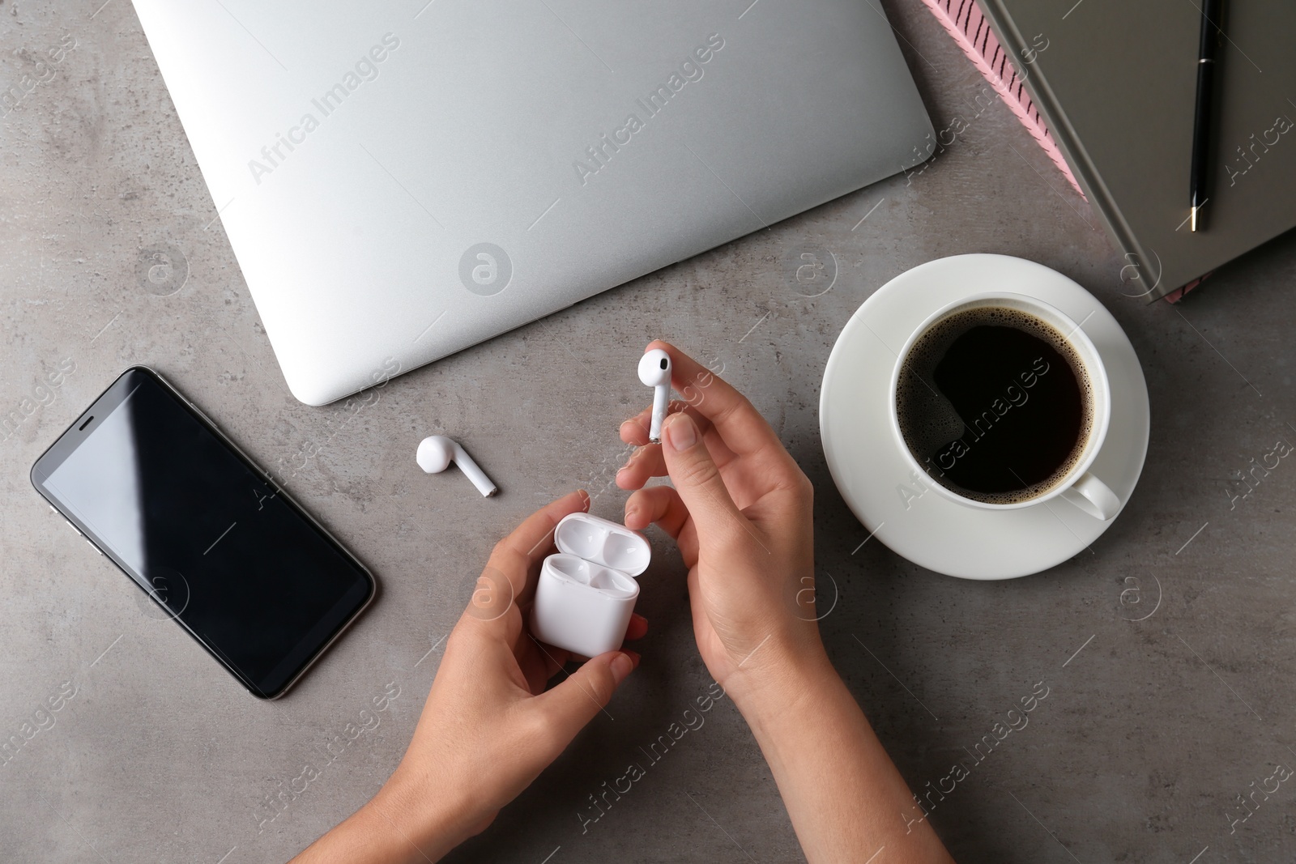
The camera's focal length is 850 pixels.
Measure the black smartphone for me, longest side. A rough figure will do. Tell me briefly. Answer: 166 mm, roughly.
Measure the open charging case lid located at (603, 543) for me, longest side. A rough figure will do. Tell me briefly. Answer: 43 mm, roughly.
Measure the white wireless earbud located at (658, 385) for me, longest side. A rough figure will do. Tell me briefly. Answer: 35 mm, roughly.
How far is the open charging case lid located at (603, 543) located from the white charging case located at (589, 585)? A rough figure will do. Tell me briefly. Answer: 19 mm or so.
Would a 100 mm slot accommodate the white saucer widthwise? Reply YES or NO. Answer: NO
